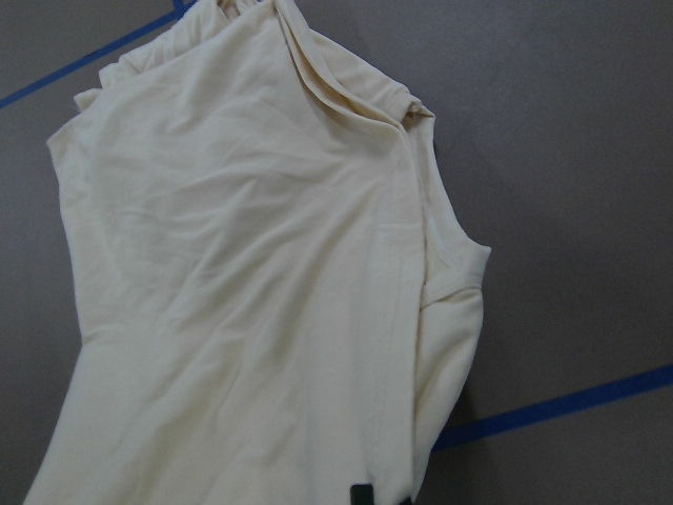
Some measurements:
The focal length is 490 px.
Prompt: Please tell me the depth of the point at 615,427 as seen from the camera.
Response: 26.2 cm

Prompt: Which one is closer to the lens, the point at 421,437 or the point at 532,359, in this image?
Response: The point at 421,437

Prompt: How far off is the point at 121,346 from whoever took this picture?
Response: 35.0 cm

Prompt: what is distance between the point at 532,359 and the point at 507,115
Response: 15.6 cm

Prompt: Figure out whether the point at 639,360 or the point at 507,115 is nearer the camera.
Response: The point at 639,360

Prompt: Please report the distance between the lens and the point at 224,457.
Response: 30.0 cm

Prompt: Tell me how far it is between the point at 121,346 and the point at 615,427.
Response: 31.9 cm

